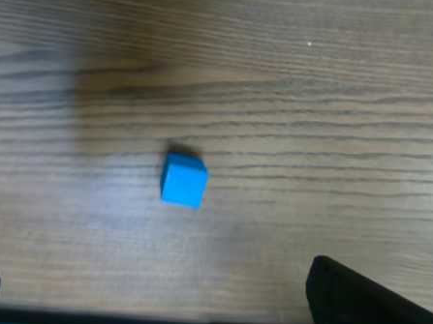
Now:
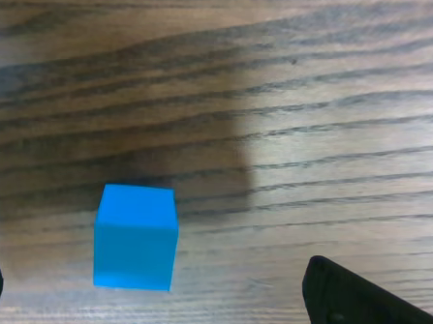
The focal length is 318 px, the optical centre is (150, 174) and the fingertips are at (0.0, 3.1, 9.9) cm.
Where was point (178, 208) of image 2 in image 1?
[204, 171]
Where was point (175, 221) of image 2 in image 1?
[206, 174]
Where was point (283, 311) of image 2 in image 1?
[255, 246]
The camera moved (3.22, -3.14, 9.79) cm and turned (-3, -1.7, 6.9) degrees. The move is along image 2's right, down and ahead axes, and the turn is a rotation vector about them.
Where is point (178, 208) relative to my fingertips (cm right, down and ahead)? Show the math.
Same point in image 1: (204, 171)
Lens distortion: small
Corrected for the turn = (204, 171) rotated by (3, 1.7, -6.9) degrees = (212, 147)
Disparity in y = 147 - 208 = -61 px
Pixels from centre = 147 - 174 = -27 px
Depth = (focal length · move down - pixels from centre · move ahead) / disparity = (318 · (-3.14) - (-27) · 9.79) / (-61) = (-998.52 - (-264.33)) / (-61) = -734.19 / (-61) = 12.0 cm
Right of the camera = (x - centre x) · depth / focal length = (178 - 150) · 12.0 / 318 = 1.1 cm
Down from the camera = (y - centre y) · depth / focal length = (208 - 174) · 12.0 / 318 = 1.3 cm
From the fingertips = (right, down, depth) - fingertips = (1.1, 1.3, 12.0) - (0.0, 3.1, 9.9) = (1.1, -1.8, 2.1) cm
Would closing now pinch that exact spot? no
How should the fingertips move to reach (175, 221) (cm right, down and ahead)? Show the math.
Same point in image 1: (206, 174)
Lens distortion: small
Corrected for the turn = (206, 174) rotated by (3, 1.7, -6.9) degrees = (214, 150)
Disparity in y = 150 - 221 = -71 px
Pixels from centre = 150 - 174 = -24 px
Depth = (focal length · move down - pixels from centre · move ahead) / disparity = (318 · (-3.14) - (-24) · 9.79) / (-71) = (-998.52 - (-234.96)) / (-71) = -763.56 / (-71) = 10.8 cm
Right of the camera = (x - centre x) · depth / focal length = (175 - 150) · 10.8 / 318 = 0.8 cm
Down from the camera = (y - centre y) · depth / focal length = (221 - 174) · 10.8 / 318 = 1.6 cm
From the fingertips = (right, down, depth) - fingertips = (0.8, 1.6, 10.8) - (0.0, 3.1, 9.9) = (0.8, -1.5, 0.9) cm
Would closing now pinch that exact spot? maybe
